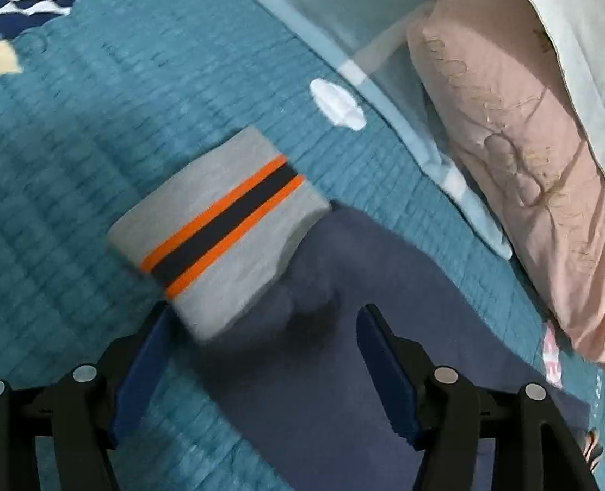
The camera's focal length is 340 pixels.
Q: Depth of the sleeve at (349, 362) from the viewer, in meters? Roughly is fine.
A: 0.13 meters
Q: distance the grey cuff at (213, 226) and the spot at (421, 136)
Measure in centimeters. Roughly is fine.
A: 17 centimeters
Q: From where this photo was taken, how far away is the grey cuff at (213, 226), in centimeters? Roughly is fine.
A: 12 centimeters
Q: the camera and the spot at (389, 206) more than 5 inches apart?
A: yes
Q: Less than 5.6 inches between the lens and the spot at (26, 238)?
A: yes
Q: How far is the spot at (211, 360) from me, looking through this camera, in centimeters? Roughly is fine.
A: 11 centimeters
